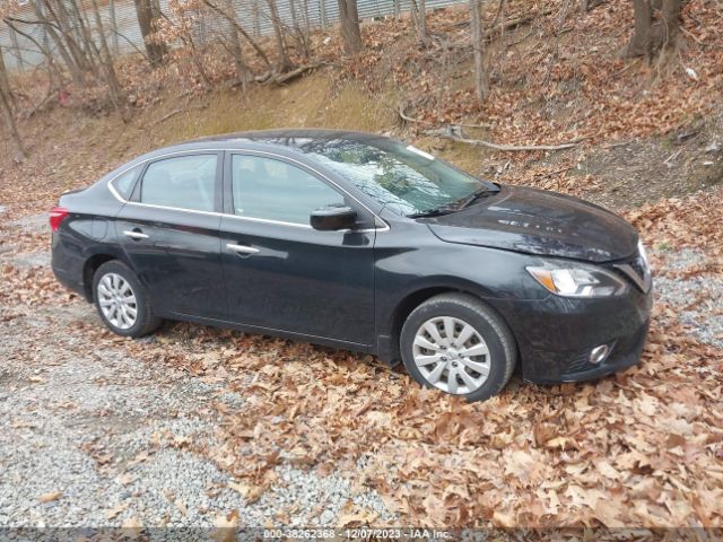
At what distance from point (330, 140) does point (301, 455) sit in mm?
2490

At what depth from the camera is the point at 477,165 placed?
9.77 metres

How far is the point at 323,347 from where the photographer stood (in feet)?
16.3

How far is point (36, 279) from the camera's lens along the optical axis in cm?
778

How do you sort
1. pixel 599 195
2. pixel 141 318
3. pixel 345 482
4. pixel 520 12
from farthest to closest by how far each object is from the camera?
1. pixel 520 12
2. pixel 599 195
3. pixel 141 318
4. pixel 345 482

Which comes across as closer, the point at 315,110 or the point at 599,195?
the point at 599,195

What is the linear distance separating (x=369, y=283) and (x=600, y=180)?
5.15 m

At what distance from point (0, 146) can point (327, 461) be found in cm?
2302

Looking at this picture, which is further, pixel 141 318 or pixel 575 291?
pixel 141 318

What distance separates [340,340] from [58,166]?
666 inches

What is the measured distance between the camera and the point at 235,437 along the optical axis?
12.6 feet

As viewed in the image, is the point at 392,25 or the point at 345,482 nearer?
the point at 345,482

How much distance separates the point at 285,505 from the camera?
321 centimetres

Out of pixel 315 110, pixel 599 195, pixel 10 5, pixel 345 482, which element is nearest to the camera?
pixel 345 482

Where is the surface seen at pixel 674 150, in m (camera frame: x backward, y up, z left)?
(-7.80, 1.54, -4.01)

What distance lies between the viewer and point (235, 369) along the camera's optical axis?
481cm

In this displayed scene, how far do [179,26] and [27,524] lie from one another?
13.5 metres

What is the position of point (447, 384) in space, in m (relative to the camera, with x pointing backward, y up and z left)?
(-3.94, -0.73, -0.56)

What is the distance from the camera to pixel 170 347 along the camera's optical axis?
5309mm

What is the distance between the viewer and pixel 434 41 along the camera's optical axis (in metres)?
12.8

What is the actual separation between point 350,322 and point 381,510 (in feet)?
4.67

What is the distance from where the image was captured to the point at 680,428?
11.0 ft

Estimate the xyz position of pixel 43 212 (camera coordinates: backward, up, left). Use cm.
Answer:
(-1336, 127, 697)
